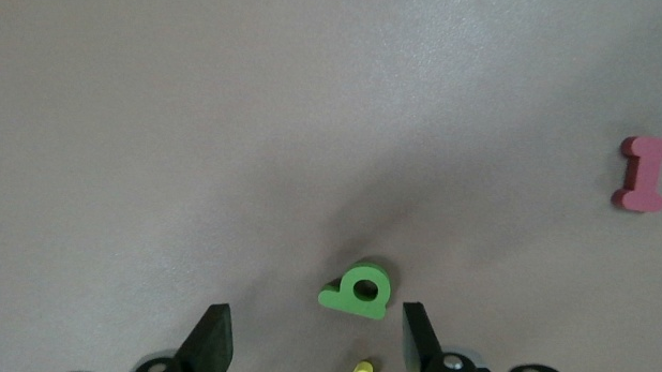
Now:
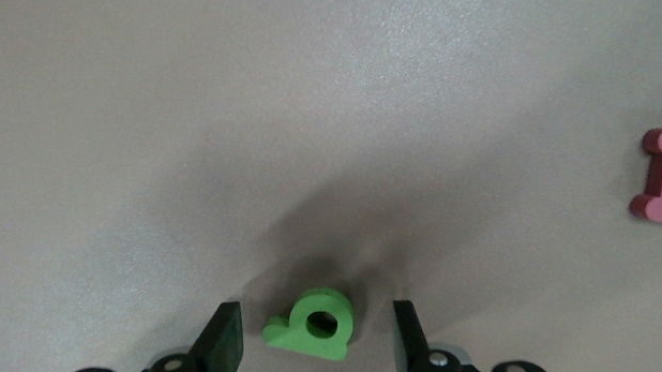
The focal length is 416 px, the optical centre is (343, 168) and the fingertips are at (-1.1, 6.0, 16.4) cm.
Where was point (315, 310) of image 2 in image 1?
[360, 279]
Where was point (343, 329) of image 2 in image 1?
[382, 294]
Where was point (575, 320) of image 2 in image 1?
[570, 291]
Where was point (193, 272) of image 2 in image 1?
[264, 250]
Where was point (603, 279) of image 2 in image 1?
[592, 257]
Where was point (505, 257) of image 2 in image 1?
[511, 239]
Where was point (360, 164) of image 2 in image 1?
[396, 165]
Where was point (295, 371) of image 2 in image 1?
[343, 328]
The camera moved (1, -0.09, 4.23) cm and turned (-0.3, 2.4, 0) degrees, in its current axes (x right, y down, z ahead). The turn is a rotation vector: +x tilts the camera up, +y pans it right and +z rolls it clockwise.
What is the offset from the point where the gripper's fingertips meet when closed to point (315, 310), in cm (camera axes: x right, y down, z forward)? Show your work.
Match in image 1: (360, 279)
Lens distortion: small
Corrected for the turn = (360, 279) rotated by (0.3, -2.4, 0) degrees = (343, 277)
Parallax in y = 277 - 310 = -33 px
Pixels from centre = 277 - 168 = 109 px
Depth = (focal length * move down - pixels from centre * move ahead) / parallax = (416 * (-0.09) - 109 * 4.23) / (-33) = (-37.44 - 461.07) / (-33) = -498.51 / (-33) = 15.1 cm
Right of the camera = (x - centre x) * depth / focal length = (315 - 343) * 15.1 / 416 = -1.0 cm
Down from the camera = (y - centre y) * depth / focal length = (310 - 168) * 15.1 / 416 = 5.2 cm
From the fingertips = (right, down, depth) - fingertips = (-1.0, 5.2, 15.1) - (-1.1, 6.0, 16.4) = (0.1, -0.8, -1.3) cm
If I closed now, would that point be between the fingertips? yes
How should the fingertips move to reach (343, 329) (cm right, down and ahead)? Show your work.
Match in image 1: (382, 294)
Lens distortion: small
Corrected for the turn = (382, 294) rotated by (0.3, -2.4, 0) degrees = (364, 291)
Parallax in y = 291 - 329 = -38 px
Pixels from centre = 291 - 168 = 123 px
Depth = (focal length * move down - pixels from centre * move ahead) / parallax = (416 * (-0.09) - 123 * 4.23) / (-38) = (-37.44 - 520.29) / (-38) = -557.73 / (-38) = 14.7 cm
Right of the camera = (x - centre x) * depth / focal length = (343 - 343) * 14.7 / 416 = 0.0 cm
Down from the camera = (y - centre y) * depth / focal length = (329 - 168) * 14.7 / 416 = 5.7 cm
From the fingertips = (right, down, depth) - fingertips = (0.0, 5.7, 14.7) - (-1.1, 6.0, 16.4) = (1.1, -0.3, -1.7) cm
If I closed now, would that point be between the fingertips? yes
